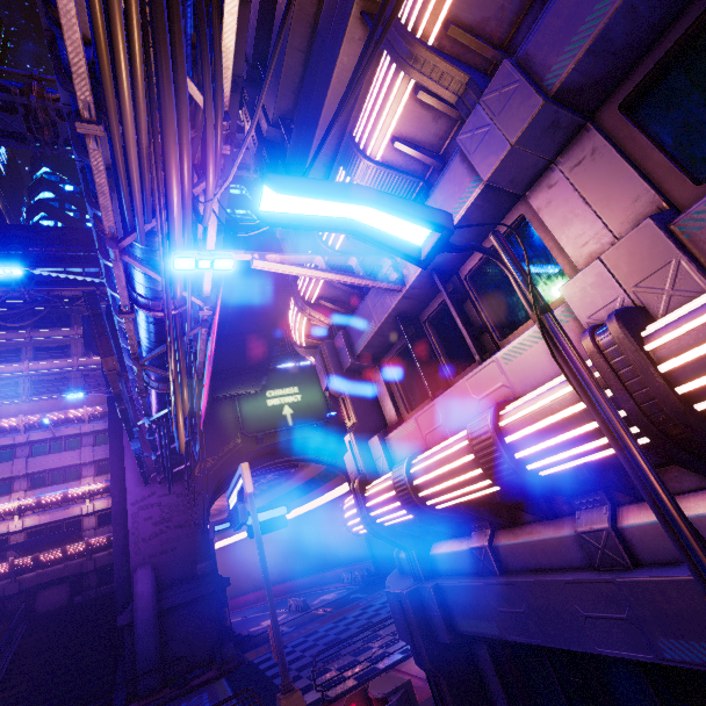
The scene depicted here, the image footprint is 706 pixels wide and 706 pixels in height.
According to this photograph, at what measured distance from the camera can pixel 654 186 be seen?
10.7 ft

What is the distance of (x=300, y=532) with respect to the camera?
44190mm

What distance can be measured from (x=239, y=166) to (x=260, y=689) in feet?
82.6

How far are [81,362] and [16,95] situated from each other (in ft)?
126

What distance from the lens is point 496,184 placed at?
13.6ft

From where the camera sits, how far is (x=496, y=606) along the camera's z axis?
15.6ft

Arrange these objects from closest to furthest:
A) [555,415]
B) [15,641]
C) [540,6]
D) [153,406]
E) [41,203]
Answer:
1. [555,415]
2. [540,6]
3. [153,406]
4. [15,641]
5. [41,203]

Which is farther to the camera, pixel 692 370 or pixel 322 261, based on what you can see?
pixel 322 261

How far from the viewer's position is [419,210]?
2.60m

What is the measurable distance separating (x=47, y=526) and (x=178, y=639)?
19900mm

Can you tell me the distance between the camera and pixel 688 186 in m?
3.11

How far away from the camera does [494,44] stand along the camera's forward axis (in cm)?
433

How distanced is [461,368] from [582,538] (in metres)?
2.68

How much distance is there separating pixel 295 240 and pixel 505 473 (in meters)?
7.29

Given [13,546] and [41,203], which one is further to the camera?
[41,203]

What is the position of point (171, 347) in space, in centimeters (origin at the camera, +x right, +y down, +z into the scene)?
(-340, -10, 692)

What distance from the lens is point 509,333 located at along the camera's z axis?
5.02m

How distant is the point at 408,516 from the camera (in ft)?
18.6

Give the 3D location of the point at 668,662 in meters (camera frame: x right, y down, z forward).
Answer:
(2.61, 2.57, 3.12)

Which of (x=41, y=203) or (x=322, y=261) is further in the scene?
(x=41, y=203)

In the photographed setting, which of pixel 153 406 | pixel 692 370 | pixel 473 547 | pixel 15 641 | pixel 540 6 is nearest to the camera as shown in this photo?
pixel 692 370

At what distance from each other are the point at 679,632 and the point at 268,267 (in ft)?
18.0

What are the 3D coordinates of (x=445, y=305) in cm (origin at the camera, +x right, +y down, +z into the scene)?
(149, -76, 602)
